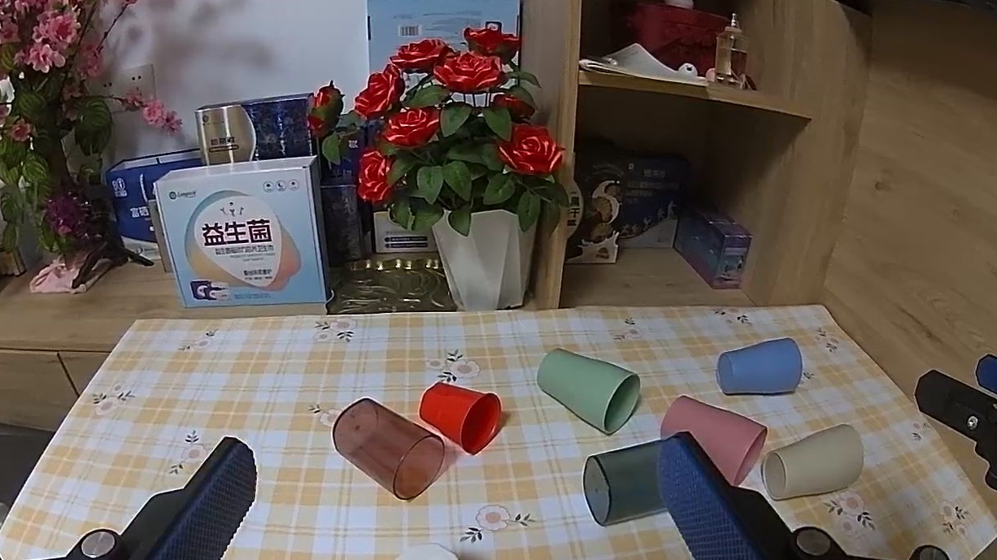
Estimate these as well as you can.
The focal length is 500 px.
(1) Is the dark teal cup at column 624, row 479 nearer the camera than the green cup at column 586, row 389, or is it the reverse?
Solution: the dark teal cup
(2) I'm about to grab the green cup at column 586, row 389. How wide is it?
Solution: 2.6 inches
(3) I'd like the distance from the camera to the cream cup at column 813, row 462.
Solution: 15.4 inches
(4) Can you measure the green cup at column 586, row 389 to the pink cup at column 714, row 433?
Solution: 5.8 inches
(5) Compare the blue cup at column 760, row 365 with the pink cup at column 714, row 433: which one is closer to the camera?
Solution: the pink cup
